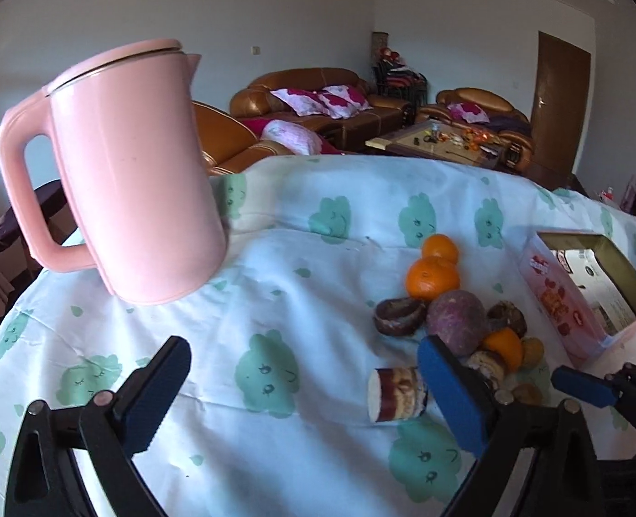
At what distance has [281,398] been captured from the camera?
158 millimetres

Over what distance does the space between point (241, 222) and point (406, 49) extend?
4625 mm

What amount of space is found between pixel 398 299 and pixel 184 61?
250 mm

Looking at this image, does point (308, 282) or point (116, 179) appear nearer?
point (116, 179)

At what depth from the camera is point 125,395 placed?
2.34 inches

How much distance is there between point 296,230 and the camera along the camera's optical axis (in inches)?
11.22

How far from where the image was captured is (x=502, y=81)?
274.3 cm

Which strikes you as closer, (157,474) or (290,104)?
(157,474)

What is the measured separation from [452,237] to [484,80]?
14.100 feet

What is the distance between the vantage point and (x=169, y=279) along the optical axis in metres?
0.22

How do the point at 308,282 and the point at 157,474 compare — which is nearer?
the point at 157,474

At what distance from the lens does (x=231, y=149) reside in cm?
96.7

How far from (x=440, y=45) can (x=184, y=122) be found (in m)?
4.57

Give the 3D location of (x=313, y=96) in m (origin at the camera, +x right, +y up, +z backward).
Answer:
(-0.023, 1.459, -2.213)

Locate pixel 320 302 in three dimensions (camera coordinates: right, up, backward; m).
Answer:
(0.002, -0.034, -0.217)

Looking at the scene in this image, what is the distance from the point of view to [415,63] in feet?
10.99

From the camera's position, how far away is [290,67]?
100.00 inches
